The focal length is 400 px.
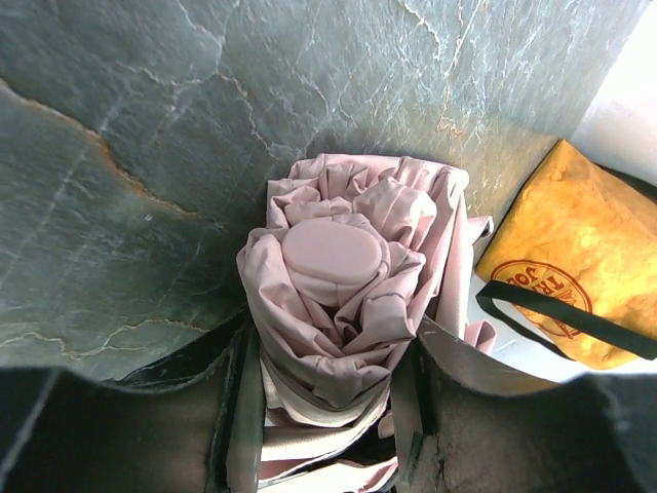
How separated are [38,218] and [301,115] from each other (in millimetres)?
63

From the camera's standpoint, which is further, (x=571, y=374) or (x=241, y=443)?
(x=571, y=374)

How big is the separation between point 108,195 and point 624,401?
3.26 inches

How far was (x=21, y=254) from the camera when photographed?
0.229 feet

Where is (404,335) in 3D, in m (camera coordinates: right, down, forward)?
(0.018, 0.022, 0.101)

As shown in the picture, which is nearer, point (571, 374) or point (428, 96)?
point (428, 96)

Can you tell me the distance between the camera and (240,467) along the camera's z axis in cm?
9.4

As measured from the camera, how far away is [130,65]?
0.213 ft

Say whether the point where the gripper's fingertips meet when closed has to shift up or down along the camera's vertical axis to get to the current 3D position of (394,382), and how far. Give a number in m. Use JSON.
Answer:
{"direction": "down", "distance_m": 0.021}

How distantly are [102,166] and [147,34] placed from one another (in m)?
0.024

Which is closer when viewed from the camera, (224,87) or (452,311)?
(224,87)

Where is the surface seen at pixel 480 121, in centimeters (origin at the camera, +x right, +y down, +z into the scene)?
(8.3, -7.2, 22.8)

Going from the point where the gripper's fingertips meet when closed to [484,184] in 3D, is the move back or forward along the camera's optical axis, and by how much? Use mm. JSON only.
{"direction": "forward", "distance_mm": 194}

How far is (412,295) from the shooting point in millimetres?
109

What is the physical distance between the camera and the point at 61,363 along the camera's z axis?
0.302 feet

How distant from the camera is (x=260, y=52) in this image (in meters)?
0.083

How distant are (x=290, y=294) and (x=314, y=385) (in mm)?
24

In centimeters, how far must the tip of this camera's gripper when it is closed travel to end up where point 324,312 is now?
4.7

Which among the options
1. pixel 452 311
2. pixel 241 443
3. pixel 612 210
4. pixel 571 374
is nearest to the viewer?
pixel 241 443

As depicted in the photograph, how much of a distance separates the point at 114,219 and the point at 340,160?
0.066m

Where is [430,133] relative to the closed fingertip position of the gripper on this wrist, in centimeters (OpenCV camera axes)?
(4.5, -7.1, 3.1)

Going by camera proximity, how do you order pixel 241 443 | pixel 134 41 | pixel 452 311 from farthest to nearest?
pixel 452 311 → pixel 241 443 → pixel 134 41

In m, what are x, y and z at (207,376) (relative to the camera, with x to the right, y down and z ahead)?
(-0.024, 0.024, 0.075)

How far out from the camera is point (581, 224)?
541 millimetres

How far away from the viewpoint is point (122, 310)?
3.84 inches

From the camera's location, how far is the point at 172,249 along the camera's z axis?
9.8 centimetres
